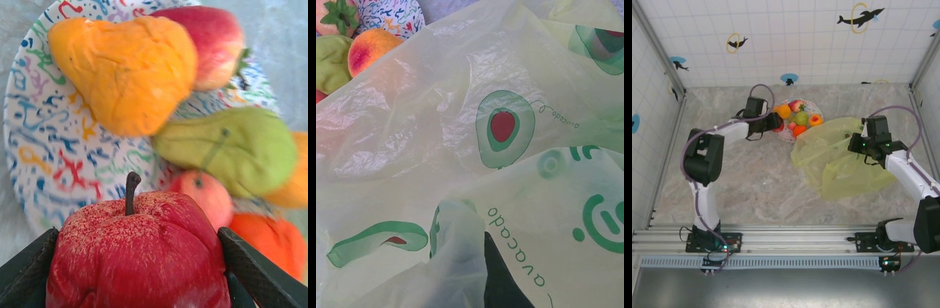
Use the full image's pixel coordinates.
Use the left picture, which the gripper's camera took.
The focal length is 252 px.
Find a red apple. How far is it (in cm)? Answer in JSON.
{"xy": [135, 251], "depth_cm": 6.9}
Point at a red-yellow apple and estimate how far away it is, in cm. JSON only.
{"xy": [212, 38], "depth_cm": 16.3}
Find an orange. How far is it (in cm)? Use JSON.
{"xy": [267, 241], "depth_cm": 14.6}
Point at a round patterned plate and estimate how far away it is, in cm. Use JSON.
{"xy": [39, 154], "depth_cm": 14.0}
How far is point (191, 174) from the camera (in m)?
0.16
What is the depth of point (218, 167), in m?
0.16
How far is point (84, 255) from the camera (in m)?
0.07
